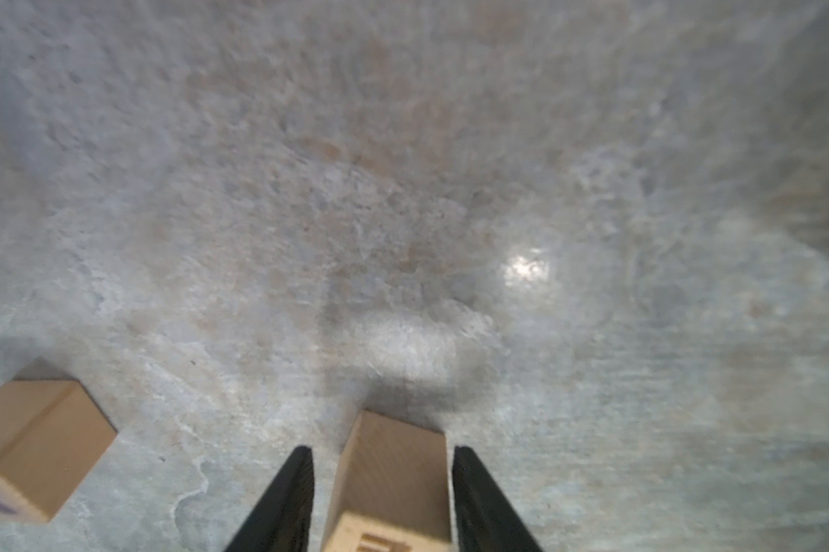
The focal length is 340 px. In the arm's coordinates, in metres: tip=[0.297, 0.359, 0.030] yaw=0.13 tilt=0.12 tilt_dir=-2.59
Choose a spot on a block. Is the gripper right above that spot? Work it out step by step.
Block: pixel (10, 461)
Where the gripper would land: (391, 464)
Offset right in the picture ≈ -0.108 m
Offset up in the picture ≈ -0.001 m
Picture right, in the arm's axes = (cos(yaw), sin(yaw)) = (cos(0.13), sin(0.13)) = (0.992, 0.130)
Picture up, in the arm's axes = (-sin(yaw), cos(yaw)) = (-0.130, 0.992)
Move = offset right × picture right + offset up × picture up = -0.108 × (0.992, 0.130) + (-0.001) × (-0.130, 0.992) = (-0.107, -0.015) m
Target = tip + move = (0.297, 0.359) + (-0.107, -0.015) = (0.190, 0.344) m
Distance to move = √((-0.107)² + (-0.015)²) = 0.108 m
Lined up (within 0.02 m)? 0.108 ≥ 0.02, so no
